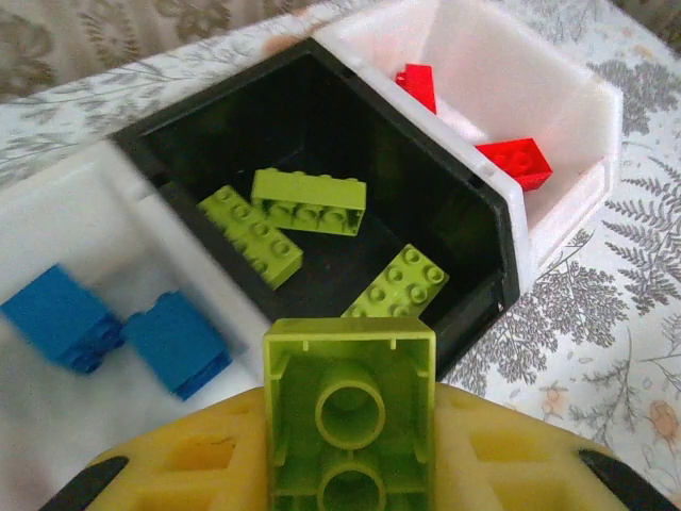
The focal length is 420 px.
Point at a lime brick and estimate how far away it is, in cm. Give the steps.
Position in the image: (299, 201)
Endpoints: (251, 195), (364, 209)
Span in the image = √((364 - 251)² + (209 - 195)²) = 114 px
Real span ≈ 6.4 cm
Distance from the camera = focal length × real span / span in the image = 420 × 6.4 / 114 = 23.6 cm
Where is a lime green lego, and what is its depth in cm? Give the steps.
Position in the image: (351, 380)
Endpoints: (266, 414), (433, 414)
Span in the image = 433 - 266 = 167 px
Real span ≈ 3.1 cm
Distance from the camera = focal length × real span / span in the image = 420 × 3.1 / 167 = 7.8 cm
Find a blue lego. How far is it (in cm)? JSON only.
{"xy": [171, 335], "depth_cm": 19.1}
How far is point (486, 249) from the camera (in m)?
0.211
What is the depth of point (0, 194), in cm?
16.5
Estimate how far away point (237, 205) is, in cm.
23.7
